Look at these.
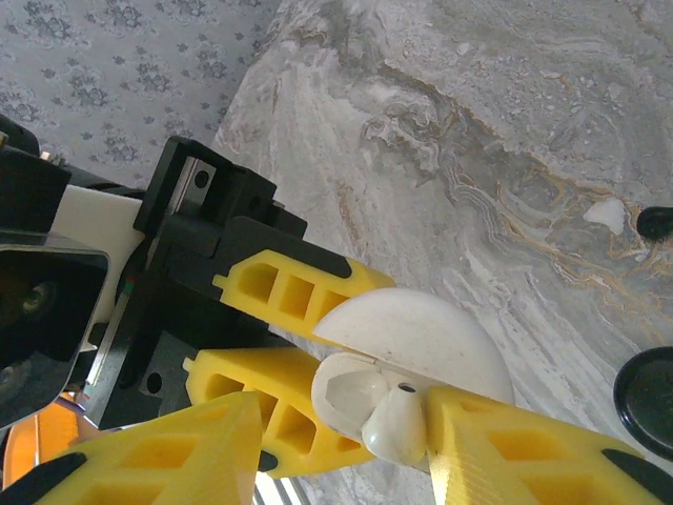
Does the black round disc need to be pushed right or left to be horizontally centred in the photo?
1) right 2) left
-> 2)
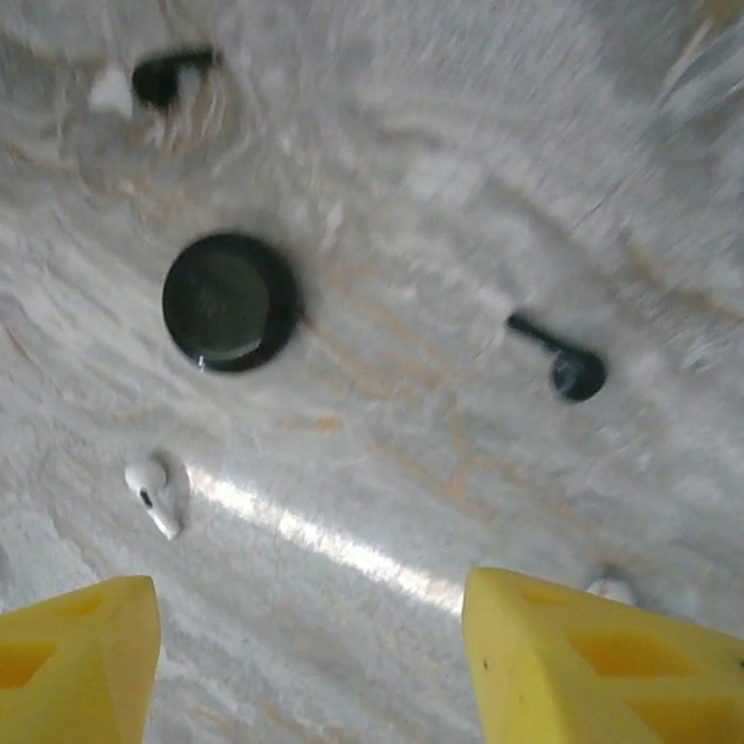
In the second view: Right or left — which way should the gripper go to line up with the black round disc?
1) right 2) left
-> 2)
